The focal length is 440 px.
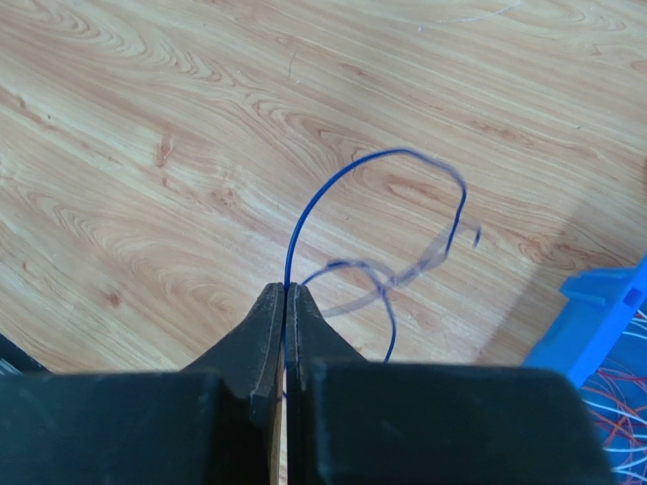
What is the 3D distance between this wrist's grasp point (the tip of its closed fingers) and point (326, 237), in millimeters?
276

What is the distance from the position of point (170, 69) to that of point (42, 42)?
0.185 meters

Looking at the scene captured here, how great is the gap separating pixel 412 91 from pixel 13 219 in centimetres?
47.8

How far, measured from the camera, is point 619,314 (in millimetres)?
276

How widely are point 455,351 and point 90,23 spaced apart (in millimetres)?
534

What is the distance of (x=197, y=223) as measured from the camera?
0.448m

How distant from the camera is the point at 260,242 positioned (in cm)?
43.5

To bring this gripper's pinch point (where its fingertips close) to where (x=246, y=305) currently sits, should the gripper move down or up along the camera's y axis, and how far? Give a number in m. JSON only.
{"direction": "down", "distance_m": 0.047}

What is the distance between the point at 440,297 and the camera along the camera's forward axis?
403mm

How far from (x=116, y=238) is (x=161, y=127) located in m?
0.132

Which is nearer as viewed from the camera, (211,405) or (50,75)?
(211,405)

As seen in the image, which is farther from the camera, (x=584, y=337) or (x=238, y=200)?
(x=238, y=200)

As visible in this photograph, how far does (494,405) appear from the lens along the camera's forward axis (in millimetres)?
33

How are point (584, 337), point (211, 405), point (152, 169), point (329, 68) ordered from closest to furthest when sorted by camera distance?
point (211, 405)
point (584, 337)
point (329, 68)
point (152, 169)

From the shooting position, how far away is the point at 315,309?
4.57 inches

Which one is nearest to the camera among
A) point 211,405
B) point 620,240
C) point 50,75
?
point 211,405

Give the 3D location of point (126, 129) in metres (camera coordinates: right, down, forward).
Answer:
(-0.221, -0.127, 0.468)

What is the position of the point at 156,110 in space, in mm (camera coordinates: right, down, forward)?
(-185, -146, 462)

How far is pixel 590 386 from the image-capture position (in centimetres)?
37.1

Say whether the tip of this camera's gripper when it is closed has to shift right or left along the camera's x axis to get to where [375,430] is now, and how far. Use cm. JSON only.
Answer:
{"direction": "right", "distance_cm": 1.8}

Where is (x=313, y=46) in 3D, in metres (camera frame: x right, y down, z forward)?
(-0.011, -0.196, 0.433)

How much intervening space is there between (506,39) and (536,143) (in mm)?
99

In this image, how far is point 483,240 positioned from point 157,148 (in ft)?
1.127

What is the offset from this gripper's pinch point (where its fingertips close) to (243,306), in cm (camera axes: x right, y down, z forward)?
(-6.7, 4.9, 28.6)

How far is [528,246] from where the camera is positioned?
0.392m

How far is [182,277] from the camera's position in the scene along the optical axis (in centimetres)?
44.8

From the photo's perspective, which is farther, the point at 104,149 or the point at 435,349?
the point at 104,149
